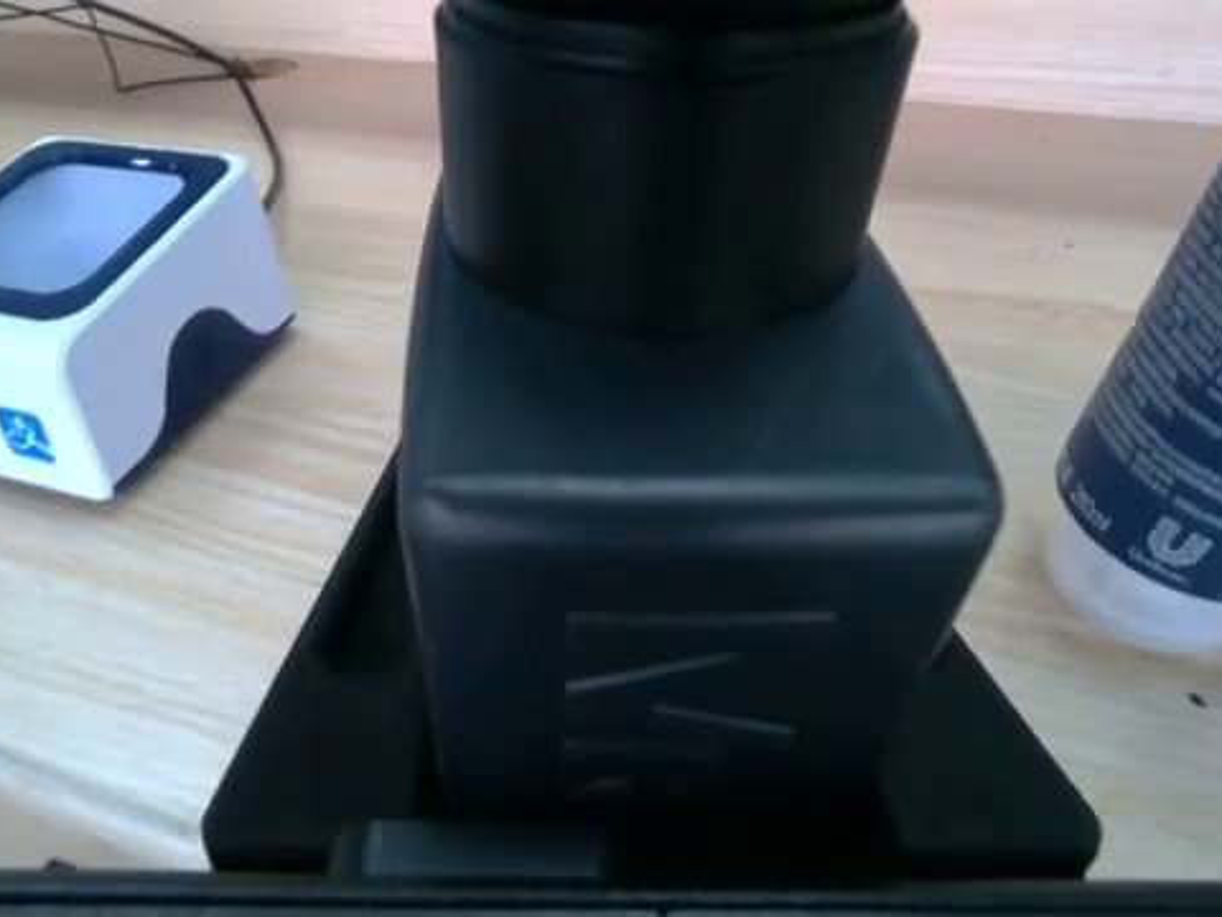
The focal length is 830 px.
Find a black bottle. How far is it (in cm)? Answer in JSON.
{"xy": [701, 505], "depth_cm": 5.3}
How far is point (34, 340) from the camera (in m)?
0.218
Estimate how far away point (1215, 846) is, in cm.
17.6
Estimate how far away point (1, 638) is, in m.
0.227
